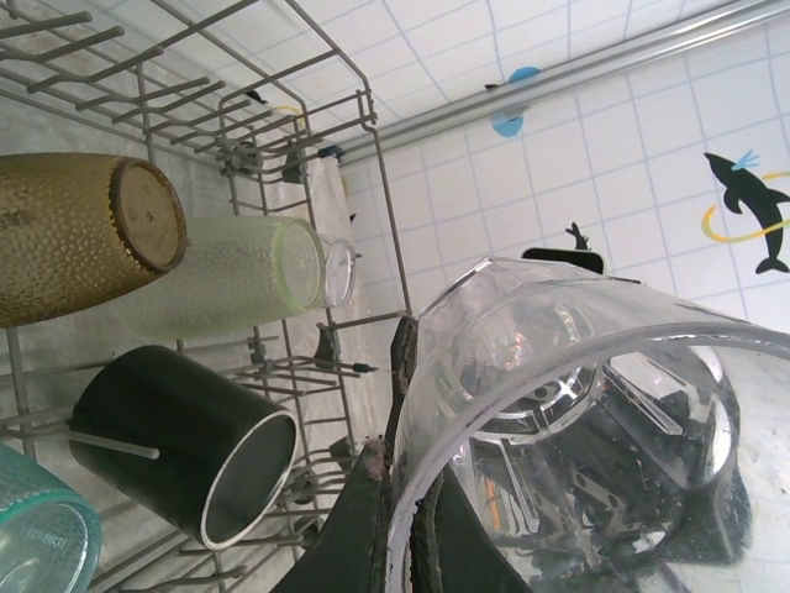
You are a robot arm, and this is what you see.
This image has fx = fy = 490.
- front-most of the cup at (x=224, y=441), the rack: The cup
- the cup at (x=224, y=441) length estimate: 0.12 meters
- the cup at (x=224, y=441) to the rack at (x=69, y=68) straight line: 0.30 meters
